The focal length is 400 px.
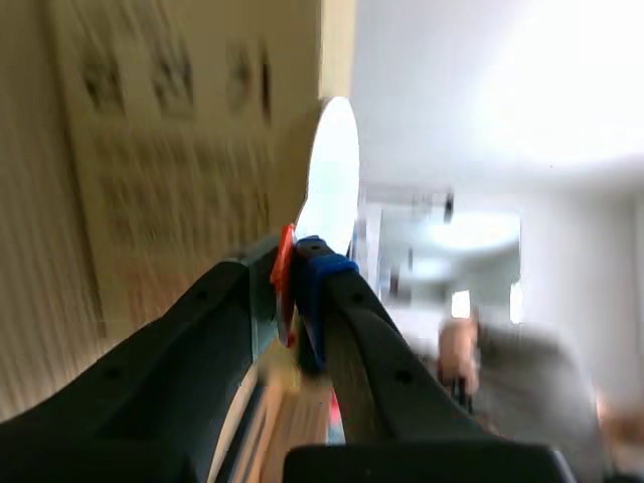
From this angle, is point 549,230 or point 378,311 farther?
point 549,230

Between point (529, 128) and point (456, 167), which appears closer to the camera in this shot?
point (529, 128)

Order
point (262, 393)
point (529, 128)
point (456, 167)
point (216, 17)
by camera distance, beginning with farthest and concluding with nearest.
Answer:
point (456, 167), point (529, 128), point (262, 393), point (216, 17)

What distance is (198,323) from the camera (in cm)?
7.2

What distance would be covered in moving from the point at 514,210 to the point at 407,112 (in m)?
1.124

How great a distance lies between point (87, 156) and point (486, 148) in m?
2.100

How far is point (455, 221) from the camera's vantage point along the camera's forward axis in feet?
8.158

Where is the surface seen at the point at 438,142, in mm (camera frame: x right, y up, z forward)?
(560, 493, 1999)

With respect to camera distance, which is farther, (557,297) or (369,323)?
(557,297)

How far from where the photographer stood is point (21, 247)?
14.2cm

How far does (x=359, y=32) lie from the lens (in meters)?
1.350

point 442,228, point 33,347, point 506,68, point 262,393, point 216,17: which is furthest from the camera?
point 442,228

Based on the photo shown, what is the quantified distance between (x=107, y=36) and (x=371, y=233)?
240.5cm

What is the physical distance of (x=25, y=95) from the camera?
0.452ft

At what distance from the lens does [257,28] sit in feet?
0.423

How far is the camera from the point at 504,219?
244.4cm

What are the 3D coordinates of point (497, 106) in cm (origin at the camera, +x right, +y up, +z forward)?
(72.0, 56.5, 165.9)

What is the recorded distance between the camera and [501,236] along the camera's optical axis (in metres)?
2.479

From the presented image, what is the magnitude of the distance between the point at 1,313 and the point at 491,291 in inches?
102.75

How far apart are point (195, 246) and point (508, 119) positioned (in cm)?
187.2

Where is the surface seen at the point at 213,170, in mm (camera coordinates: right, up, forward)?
(-43, 26, 149)

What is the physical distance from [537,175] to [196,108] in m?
2.436

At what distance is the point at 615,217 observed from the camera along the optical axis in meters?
2.357
